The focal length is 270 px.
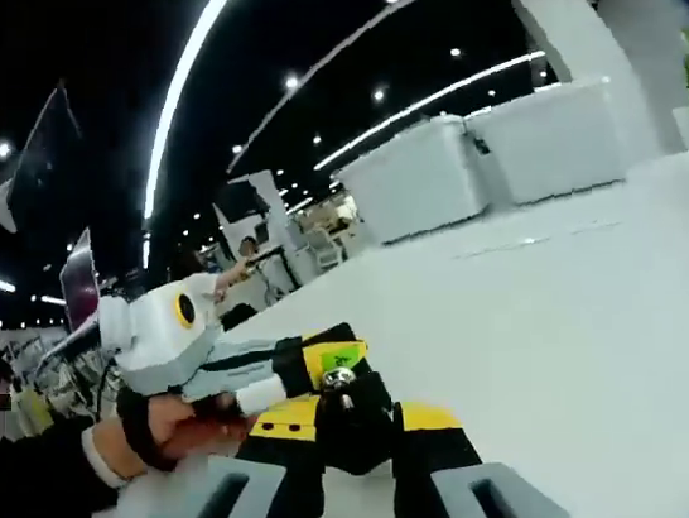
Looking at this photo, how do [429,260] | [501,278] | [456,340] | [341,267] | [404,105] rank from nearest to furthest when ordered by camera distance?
1. [456,340]
2. [501,278]
3. [429,260]
4. [341,267]
5. [404,105]

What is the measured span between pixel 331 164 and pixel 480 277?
5032 mm

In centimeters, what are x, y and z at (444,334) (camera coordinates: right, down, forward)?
(8.4, 6.3, 20.6)

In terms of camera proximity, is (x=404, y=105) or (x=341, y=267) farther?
(x=404, y=105)

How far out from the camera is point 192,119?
2640 millimetres

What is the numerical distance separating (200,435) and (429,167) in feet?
2.313

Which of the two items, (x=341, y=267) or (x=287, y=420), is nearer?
(x=287, y=420)

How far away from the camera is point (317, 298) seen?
0.530 m

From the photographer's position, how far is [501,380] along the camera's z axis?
12.4 cm

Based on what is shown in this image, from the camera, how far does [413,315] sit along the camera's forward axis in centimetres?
27.0

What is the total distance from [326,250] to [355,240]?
0.477 metres

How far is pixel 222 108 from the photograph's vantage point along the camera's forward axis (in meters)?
2.770

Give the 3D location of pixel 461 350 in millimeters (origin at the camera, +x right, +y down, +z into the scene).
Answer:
(85, 67, 174)

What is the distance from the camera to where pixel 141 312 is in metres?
0.133

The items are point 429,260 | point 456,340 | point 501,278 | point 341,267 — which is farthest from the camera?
point 341,267

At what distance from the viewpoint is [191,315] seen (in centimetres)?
16.9

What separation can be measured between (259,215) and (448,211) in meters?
1.711

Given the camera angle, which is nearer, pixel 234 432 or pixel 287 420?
pixel 287 420

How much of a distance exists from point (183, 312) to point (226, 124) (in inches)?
153.00

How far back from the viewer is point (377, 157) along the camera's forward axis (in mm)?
712

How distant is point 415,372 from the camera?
175mm

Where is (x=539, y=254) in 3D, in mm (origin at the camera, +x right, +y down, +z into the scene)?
(233, -8, 258)

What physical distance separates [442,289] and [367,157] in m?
0.543
